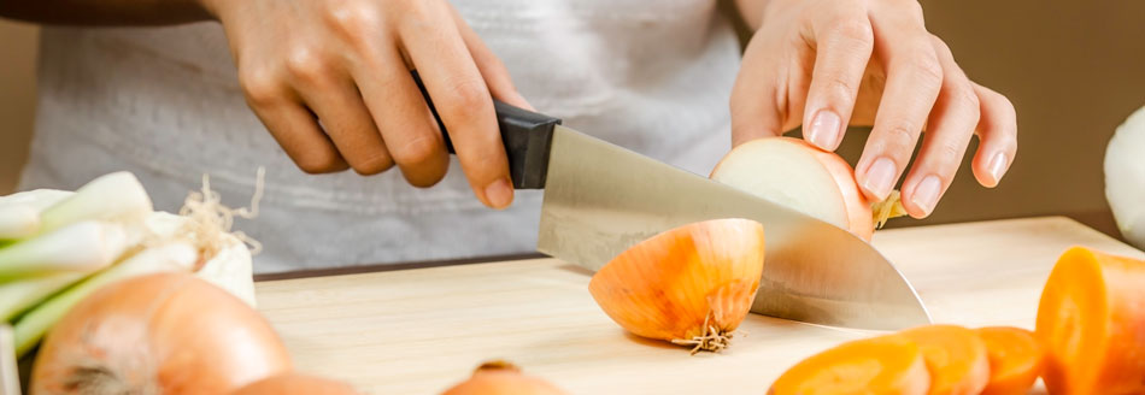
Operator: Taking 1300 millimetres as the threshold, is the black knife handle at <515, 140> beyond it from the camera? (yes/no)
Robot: No
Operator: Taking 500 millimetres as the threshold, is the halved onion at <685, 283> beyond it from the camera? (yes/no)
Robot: Yes
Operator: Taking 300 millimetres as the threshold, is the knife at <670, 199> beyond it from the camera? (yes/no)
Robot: Yes
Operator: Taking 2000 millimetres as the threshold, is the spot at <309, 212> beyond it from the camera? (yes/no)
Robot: No
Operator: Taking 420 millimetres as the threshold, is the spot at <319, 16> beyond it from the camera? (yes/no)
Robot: Yes
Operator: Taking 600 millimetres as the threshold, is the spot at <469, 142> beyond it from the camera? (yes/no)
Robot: Yes
